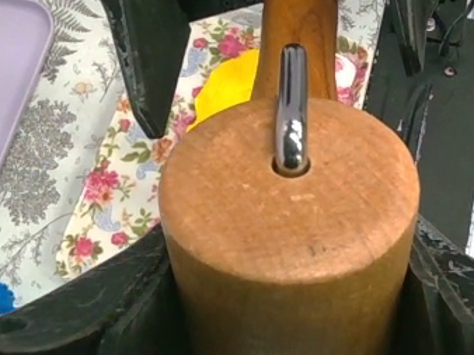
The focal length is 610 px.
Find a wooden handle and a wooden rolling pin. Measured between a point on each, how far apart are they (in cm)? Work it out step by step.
Wooden handle: pixel (300, 11), depth ≈ 20.0 cm
Wooden rolling pin: pixel (288, 244), depth ≈ 8.0 cm
Difference in the image plane ≈ 5.6 cm
Depth difference = 20.0 − 8.0 = 12.0 cm
Distance = √(difference in the image plane² + depth difference²) = √(5.6² + 12.0²) = 13.2 cm
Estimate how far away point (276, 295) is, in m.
0.080
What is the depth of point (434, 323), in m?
0.084
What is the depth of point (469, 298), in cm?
8.3
